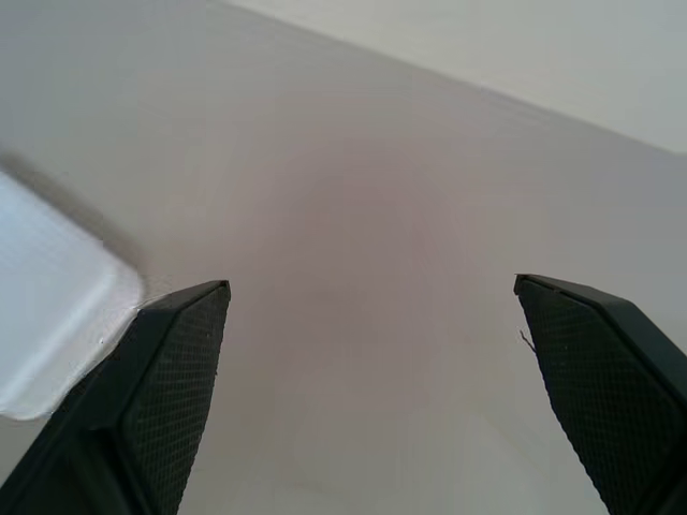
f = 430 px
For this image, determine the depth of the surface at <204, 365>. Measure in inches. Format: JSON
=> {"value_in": 3.3}
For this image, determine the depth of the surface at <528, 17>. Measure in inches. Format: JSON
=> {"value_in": 10.3}
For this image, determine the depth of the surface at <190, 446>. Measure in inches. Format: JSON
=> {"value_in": 3.0}
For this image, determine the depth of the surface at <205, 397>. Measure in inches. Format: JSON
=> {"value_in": 3.3}
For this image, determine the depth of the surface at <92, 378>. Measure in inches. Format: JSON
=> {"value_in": 2.4}
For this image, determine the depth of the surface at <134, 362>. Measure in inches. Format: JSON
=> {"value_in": 2.5}
